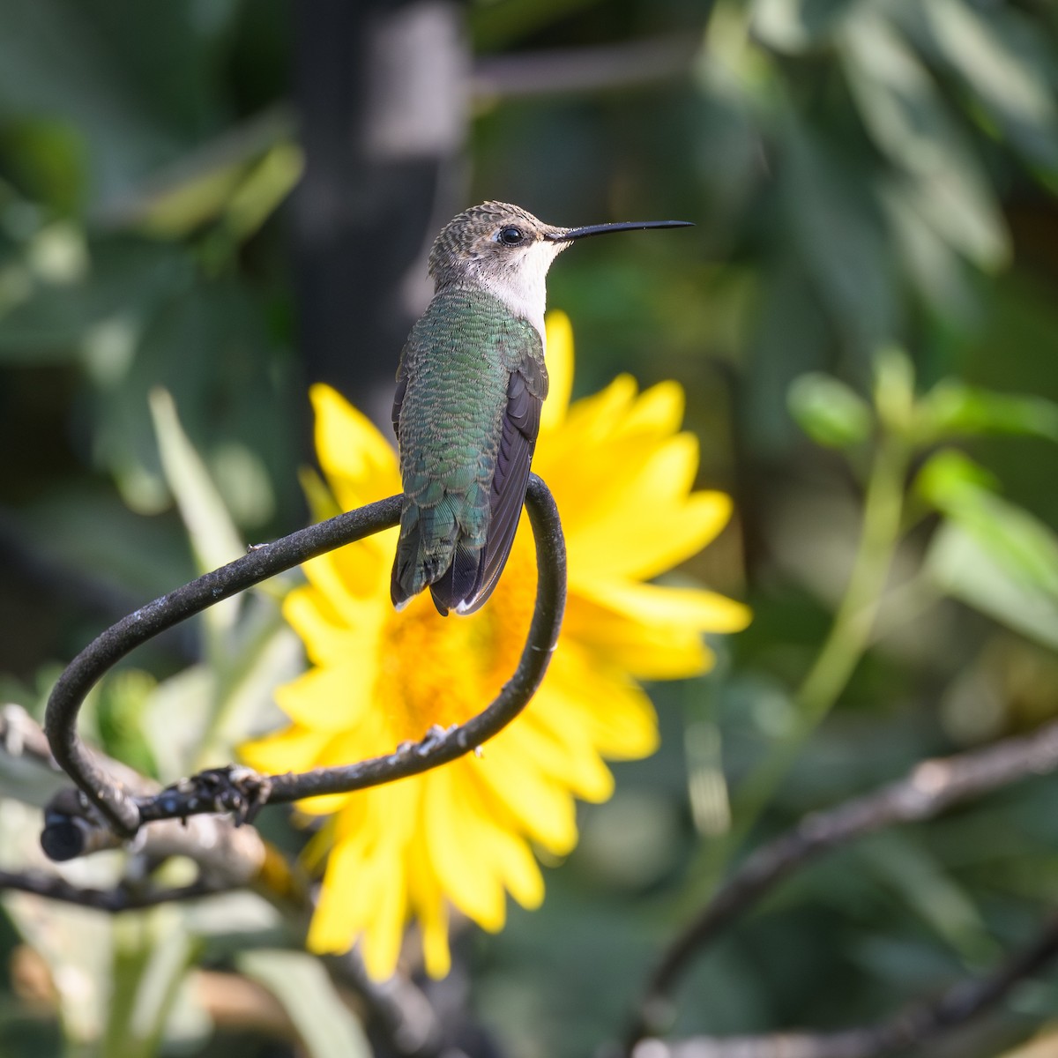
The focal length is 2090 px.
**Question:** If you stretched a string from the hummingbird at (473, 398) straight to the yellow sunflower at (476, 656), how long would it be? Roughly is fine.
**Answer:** 2 in.

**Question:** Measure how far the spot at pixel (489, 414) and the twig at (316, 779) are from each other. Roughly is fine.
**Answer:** 2 in.

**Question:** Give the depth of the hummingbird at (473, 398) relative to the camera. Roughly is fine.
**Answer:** 12 in.

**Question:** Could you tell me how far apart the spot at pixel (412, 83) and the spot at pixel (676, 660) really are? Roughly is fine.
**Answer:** 6 in.

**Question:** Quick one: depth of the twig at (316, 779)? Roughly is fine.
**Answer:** 11 in.

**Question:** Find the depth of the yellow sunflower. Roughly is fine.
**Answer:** 13 in.

